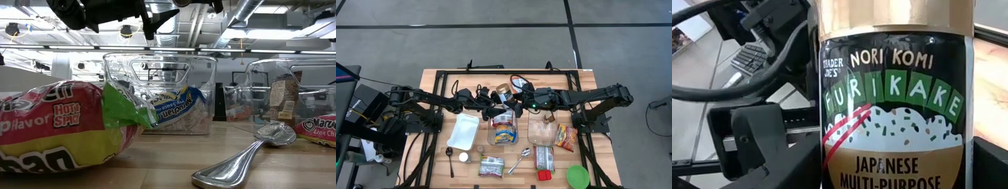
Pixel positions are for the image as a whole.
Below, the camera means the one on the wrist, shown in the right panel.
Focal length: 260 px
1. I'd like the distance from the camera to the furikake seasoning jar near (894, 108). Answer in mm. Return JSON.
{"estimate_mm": 76}
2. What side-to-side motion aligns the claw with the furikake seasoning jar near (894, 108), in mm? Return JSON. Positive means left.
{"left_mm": 4}
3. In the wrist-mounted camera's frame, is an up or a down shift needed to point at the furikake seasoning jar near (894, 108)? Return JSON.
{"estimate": "up"}
